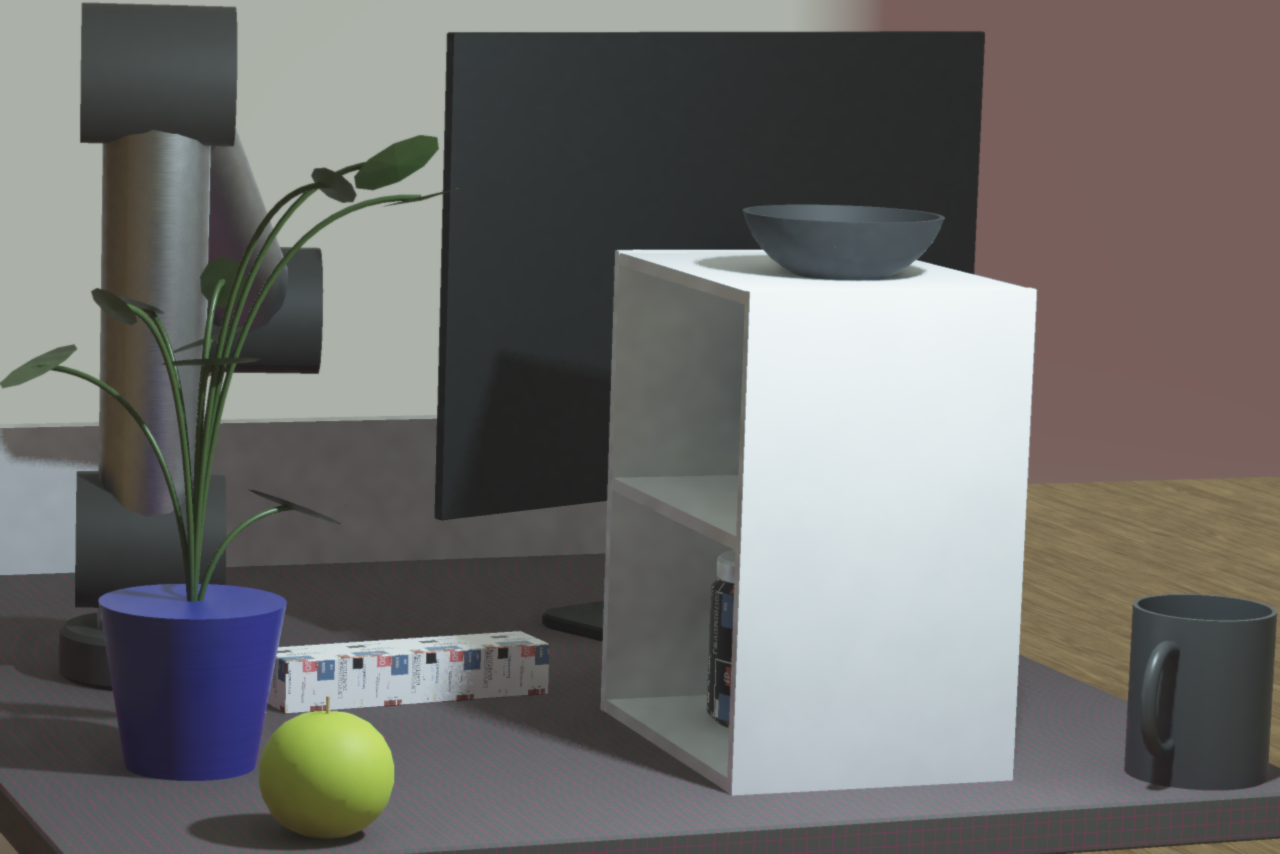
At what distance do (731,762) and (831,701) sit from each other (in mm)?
73

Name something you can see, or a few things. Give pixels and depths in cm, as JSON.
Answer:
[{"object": "bowl", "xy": [842, 241], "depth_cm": 229.7}, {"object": "box", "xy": [409, 671], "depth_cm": 250.6}]

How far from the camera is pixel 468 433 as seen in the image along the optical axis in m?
2.615

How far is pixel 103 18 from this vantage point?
7.969ft

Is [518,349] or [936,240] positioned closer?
[518,349]

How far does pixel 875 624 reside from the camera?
2304 mm

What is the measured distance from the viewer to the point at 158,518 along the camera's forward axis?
2520 millimetres

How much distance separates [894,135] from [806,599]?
2.239 ft

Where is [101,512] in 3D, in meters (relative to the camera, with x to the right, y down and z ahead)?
(-0.361, 0.057, 2.517)

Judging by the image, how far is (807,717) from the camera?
2.297 metres

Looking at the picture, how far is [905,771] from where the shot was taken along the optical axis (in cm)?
232.5

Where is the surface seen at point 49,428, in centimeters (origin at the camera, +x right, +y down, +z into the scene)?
(-46.0, 0.1, 292.0)

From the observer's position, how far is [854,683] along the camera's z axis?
2305mm

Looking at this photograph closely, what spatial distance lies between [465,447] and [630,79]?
0.963 feet

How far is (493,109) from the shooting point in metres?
2.594

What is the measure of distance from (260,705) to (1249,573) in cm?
459.1

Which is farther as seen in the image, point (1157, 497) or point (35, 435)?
point (1157, 497)
